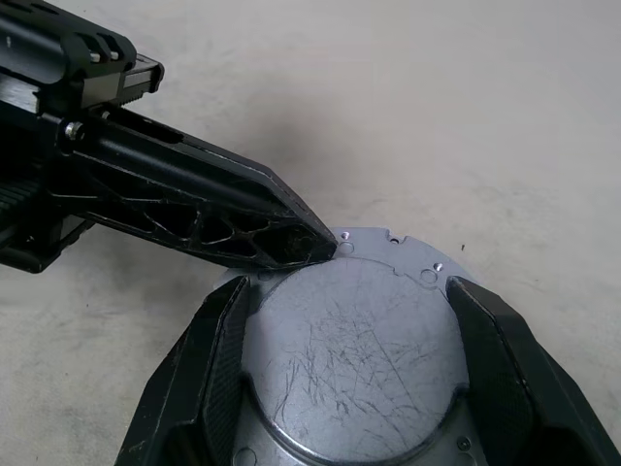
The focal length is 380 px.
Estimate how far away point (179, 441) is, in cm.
6.0
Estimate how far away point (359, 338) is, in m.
0.095
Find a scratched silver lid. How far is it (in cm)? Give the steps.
Position in the image: (354, 361)
Opposite edges: (245, 347), (462, 347)
Size in pixels = 462 − 245 = 217 px
Actual size ≈ 5.3 cm
Depth = focal length × actual size / size in pixels = 380 × 5.3 / 217 = 9.3 cm
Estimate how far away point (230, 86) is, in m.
0.191
